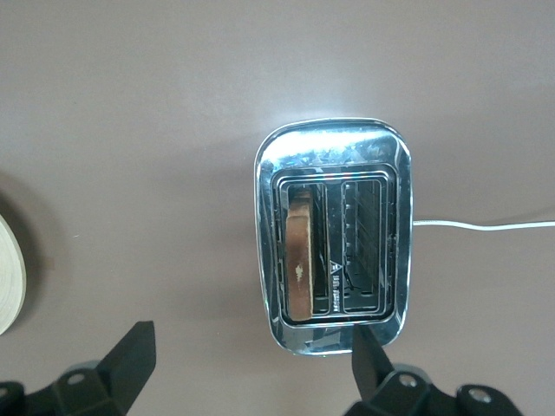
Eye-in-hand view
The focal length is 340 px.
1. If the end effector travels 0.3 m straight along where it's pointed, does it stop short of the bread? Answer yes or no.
No
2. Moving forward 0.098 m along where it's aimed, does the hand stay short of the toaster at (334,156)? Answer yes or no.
Yes
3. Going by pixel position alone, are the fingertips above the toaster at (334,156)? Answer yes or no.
No
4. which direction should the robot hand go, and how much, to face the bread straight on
Right by 0.031 m / up by 0.000 m
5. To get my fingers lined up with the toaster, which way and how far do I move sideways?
Right by 0.063 m
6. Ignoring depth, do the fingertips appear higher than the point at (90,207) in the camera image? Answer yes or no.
No
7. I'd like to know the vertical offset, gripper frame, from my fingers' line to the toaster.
Up by 0.091 m
